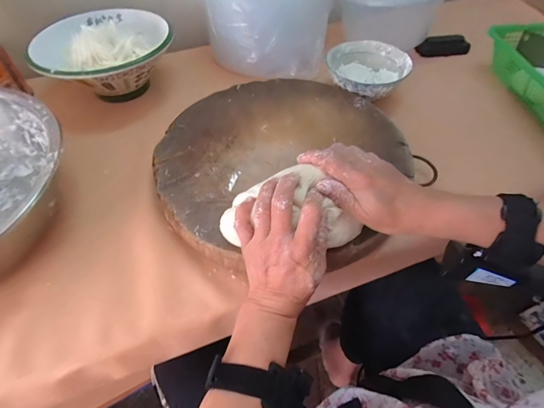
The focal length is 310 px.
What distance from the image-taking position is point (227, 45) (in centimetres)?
61.7

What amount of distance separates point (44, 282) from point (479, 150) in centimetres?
78.6

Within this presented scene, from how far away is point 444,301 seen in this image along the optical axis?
0.472 m

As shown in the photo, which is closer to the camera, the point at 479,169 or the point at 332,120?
the point at 332,120

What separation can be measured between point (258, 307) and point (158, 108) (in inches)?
19.30

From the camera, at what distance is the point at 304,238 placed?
28.9 cm

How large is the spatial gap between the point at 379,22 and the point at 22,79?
2.443 ft

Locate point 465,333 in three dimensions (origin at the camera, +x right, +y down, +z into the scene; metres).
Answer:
(0.276, 0.185, 0.445)

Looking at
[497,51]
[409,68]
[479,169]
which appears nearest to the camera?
[409,68]

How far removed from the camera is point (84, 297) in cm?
35.2

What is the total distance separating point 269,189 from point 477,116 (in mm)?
567

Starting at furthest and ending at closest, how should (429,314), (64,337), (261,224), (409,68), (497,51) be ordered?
(497,51)
(409,68)
(429,314)
(64,337)
(261,224)

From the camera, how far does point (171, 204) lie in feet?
1.295

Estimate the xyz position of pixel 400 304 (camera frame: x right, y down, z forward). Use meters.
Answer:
(0.195, 0.153, 0.475)

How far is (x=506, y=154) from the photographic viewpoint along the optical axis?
615 millimetres

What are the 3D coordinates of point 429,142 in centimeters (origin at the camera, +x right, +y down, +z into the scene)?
(37.8, -14.8, 74.8)

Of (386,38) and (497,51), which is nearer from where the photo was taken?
(497,51)

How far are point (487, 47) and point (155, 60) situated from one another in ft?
2.067

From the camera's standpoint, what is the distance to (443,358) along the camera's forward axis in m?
0.425

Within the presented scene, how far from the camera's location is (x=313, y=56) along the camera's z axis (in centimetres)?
61.6

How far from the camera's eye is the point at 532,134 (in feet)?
1.822
